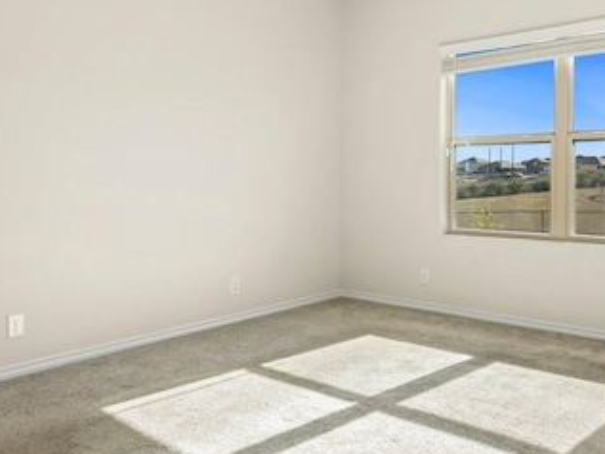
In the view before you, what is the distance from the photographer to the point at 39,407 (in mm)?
2976

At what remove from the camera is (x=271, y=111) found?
4.82 m

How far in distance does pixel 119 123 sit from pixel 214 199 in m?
0.93

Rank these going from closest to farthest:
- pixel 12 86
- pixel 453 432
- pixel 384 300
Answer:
1. pixel 453 432
2. pixel 12 86
3. pixel 384 300

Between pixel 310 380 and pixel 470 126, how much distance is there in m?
2.57

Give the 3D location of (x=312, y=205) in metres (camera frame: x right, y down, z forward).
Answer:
(0.09, -0.20, 5.24)

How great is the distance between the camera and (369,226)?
5.32 metres

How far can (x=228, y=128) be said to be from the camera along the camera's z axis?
449 cm

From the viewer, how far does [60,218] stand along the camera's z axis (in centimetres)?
358

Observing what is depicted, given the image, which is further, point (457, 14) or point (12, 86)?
point (457, 14)

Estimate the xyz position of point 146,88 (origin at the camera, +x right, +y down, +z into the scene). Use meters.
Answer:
(-1.03, -0.92, 3.94)

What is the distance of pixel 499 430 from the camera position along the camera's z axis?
2.63m

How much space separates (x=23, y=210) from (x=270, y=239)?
1.97 meters

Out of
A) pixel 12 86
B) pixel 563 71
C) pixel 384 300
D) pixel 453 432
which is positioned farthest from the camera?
pixel 384 300

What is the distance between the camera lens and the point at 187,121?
421 cm

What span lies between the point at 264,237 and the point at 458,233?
1.57 metres

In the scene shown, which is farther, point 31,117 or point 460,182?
point 460,182

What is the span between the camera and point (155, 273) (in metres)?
4.10

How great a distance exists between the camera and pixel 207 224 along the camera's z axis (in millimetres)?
4403

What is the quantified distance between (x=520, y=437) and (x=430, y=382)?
0.74m

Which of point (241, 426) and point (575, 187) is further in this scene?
point (575, 187)

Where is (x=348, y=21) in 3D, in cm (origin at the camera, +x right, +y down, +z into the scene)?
(43, -189, 534)

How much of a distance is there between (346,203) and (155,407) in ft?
9.73
